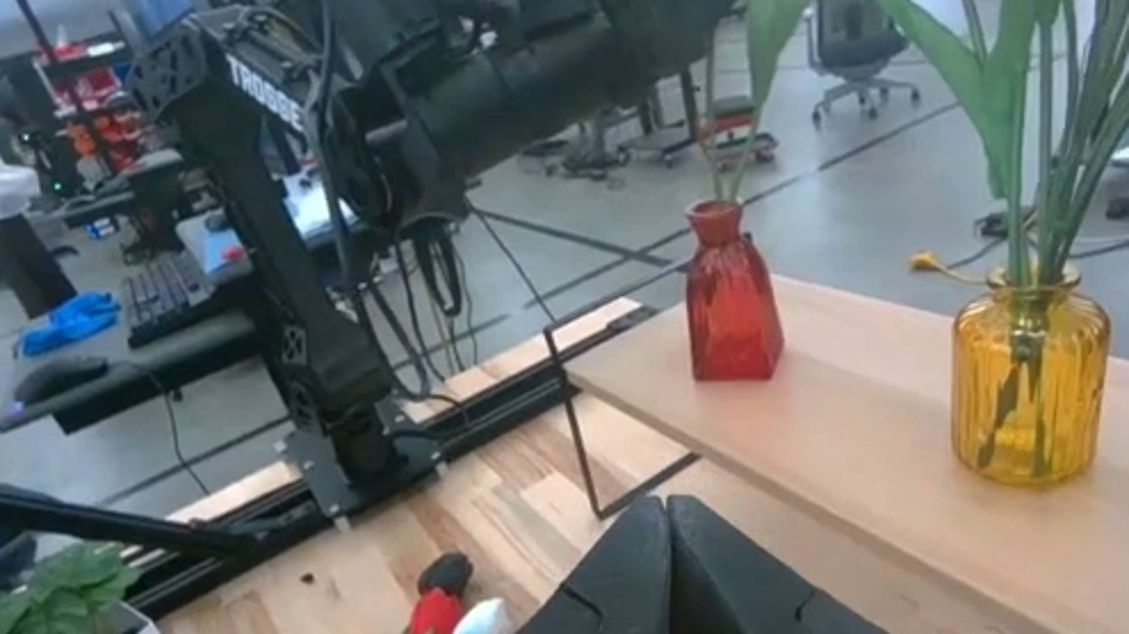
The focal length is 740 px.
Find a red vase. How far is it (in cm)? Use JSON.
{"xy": [735, 327], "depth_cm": 47.1}
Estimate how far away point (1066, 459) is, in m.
0.334
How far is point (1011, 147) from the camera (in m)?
0.316
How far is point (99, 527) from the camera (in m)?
0.599
